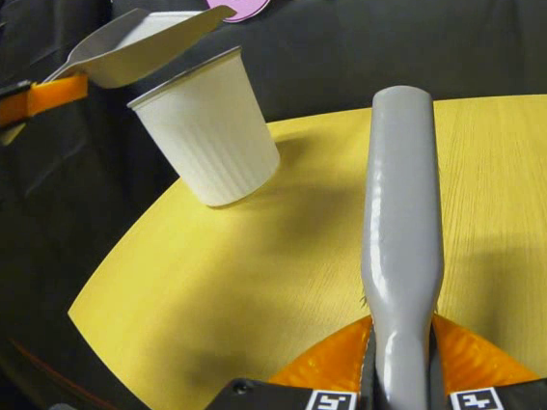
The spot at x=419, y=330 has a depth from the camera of 0.090 m.
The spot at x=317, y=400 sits 0.071 m from the camera.
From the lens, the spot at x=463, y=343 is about 0.088 m away.
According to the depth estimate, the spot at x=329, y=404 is 0.069 m from the camera.
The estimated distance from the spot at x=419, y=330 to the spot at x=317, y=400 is 0.046 m.
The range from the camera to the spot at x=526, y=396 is 0.046 m.
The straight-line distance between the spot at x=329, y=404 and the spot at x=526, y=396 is 0.053 m.
